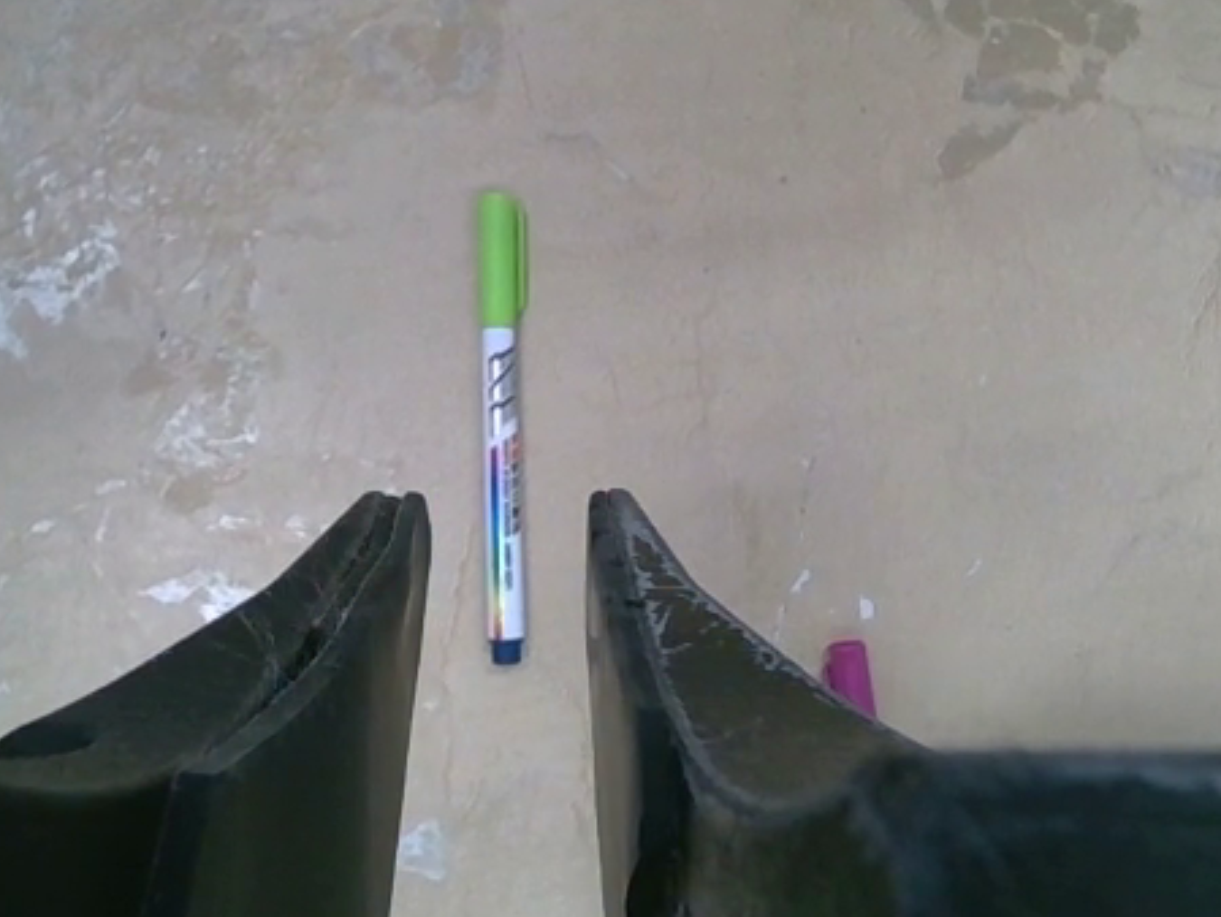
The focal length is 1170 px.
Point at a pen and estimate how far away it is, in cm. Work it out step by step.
Location: (503, 261)
Endpoints: (503, 193), (503, 663)
Size in pixels = 663 - 193 = 470 px
Real size: about 14.1 cm
Distance from the camera = focal length * real size / size in pixels = 1170 * 14.1 / 470 = 35.1 cm
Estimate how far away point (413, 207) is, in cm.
36.8
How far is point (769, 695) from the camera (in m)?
0.084
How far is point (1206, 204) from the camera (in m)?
0.387
